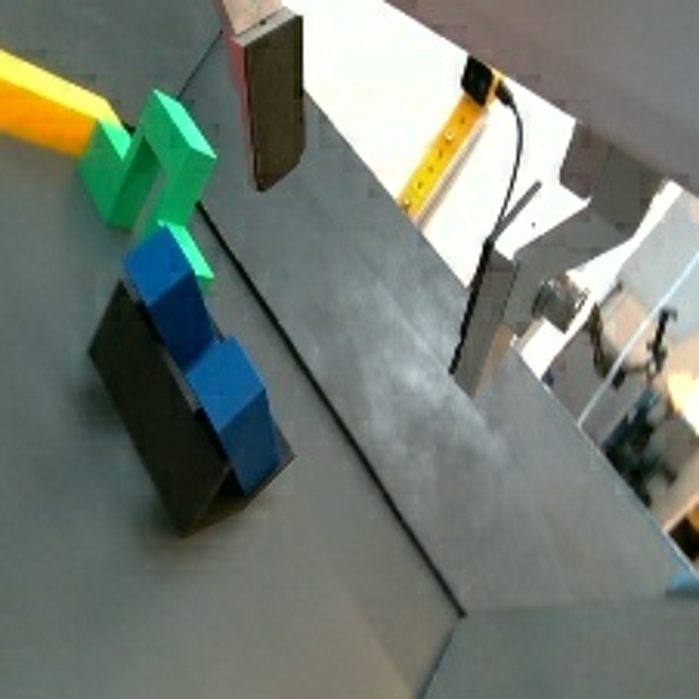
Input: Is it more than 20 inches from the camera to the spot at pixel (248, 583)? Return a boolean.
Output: false
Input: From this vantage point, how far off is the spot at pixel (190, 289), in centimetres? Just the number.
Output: 27.7
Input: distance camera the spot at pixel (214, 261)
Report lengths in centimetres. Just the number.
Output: 52.6
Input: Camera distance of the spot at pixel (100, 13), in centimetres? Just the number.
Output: 51.9
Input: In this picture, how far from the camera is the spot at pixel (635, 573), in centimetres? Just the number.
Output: 47.0
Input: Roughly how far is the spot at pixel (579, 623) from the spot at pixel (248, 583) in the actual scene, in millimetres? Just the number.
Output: 296
